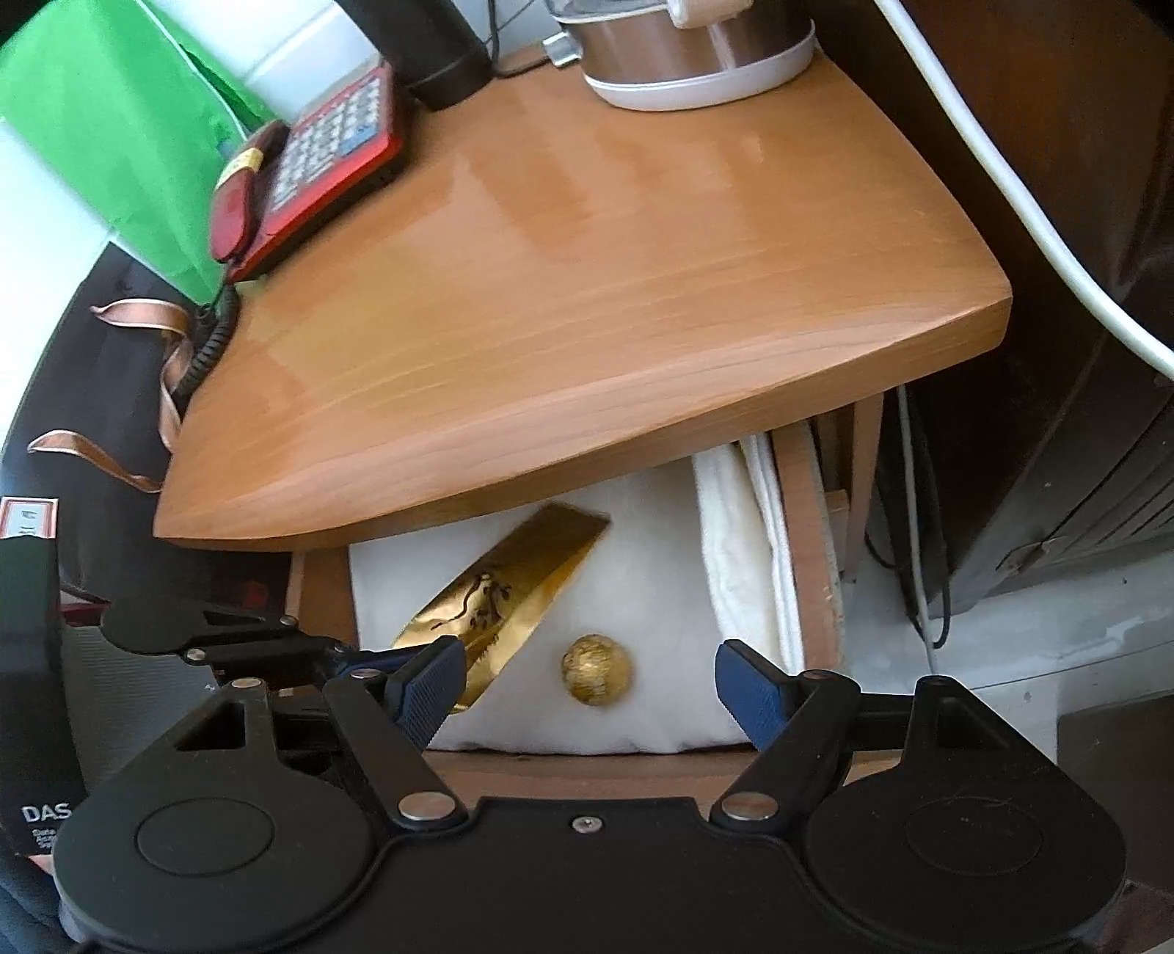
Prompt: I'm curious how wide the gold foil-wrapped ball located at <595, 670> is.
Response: around 4.0 centimeters

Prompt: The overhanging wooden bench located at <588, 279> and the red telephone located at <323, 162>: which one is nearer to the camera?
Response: the overhanging wooden bench

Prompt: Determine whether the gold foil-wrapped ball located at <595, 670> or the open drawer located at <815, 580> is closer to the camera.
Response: the open drawer

